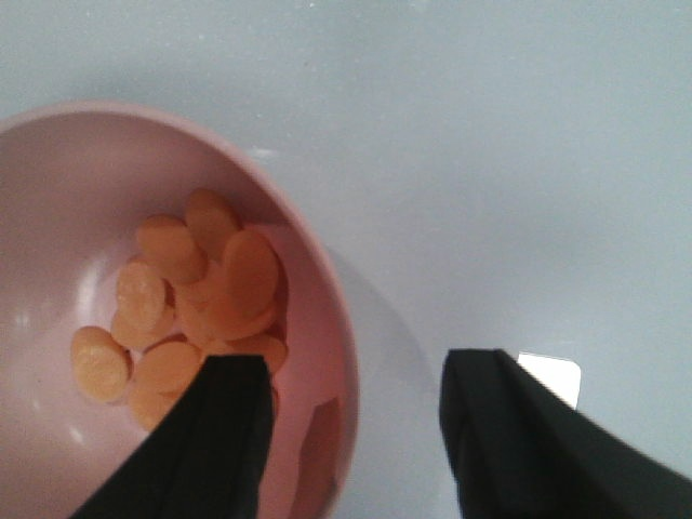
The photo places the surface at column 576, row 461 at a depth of 7.2 cm.
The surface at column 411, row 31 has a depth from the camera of 17.8 cm.
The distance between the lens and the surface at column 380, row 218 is 18.3 cm.
